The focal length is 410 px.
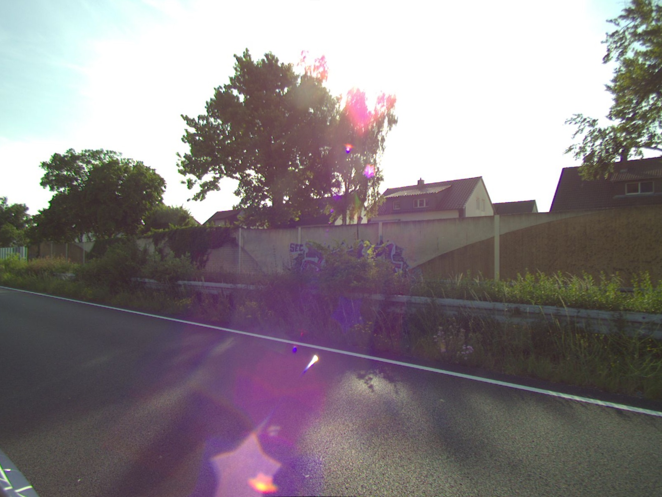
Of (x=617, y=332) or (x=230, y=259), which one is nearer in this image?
(x=617, y=332)

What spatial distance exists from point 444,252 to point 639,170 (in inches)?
1007

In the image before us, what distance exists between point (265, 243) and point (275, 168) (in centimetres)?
517

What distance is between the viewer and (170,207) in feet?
151

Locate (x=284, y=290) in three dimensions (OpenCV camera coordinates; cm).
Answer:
(-103, 89, 896)

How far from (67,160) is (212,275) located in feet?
174

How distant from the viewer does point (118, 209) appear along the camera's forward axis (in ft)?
157

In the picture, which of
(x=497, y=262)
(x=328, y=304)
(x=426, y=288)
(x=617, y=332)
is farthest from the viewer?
(x=497, y=262)

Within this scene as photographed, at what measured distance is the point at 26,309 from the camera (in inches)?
459

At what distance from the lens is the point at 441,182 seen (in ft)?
155

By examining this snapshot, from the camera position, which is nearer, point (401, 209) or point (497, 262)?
point (497, 262)

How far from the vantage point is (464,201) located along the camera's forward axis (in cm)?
4134

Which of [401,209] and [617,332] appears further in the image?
[401,209]

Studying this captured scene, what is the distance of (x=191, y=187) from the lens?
109ft

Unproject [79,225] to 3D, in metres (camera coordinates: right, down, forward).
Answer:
(-37.13, -3.25, 59.69)

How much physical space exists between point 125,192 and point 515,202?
4846cm

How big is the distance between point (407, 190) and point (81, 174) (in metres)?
43.6

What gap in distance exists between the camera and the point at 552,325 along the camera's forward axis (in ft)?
18.7

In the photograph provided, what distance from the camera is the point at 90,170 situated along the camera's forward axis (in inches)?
2150

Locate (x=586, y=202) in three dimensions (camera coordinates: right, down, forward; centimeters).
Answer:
(2088, -366, 3450)

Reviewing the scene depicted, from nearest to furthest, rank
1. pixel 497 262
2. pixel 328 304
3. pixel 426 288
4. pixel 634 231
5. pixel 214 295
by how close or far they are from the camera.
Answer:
pixel 426 288 < pixel 328 304 < pixel 214 295 < pixel 634 231 < pixel 497 262

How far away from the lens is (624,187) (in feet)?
110

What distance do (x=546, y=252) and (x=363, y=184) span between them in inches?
600
